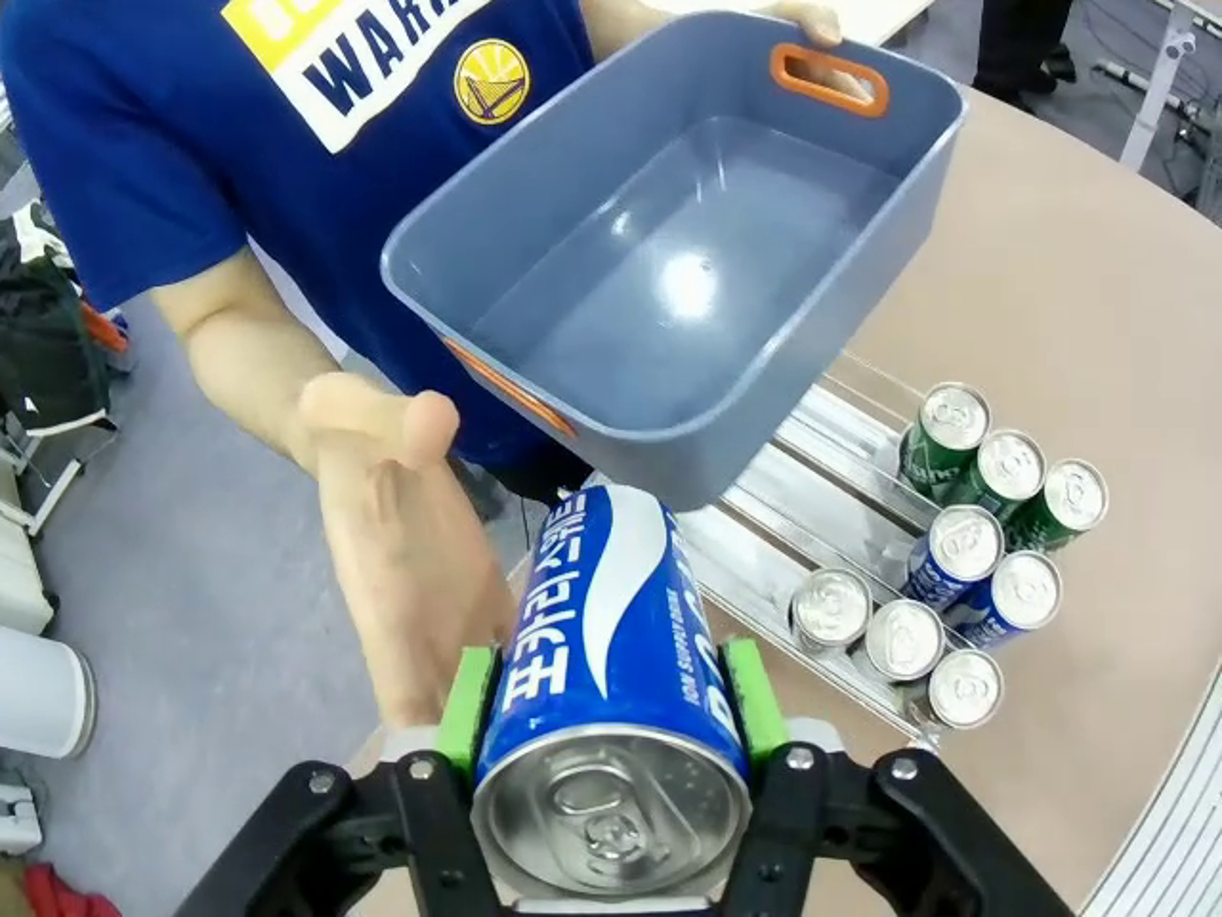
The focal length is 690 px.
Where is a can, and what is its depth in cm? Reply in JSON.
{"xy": [613, 759], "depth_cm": 10.1}
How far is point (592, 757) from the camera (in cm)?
10.1
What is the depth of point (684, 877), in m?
0.107
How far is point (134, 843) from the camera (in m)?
1.440
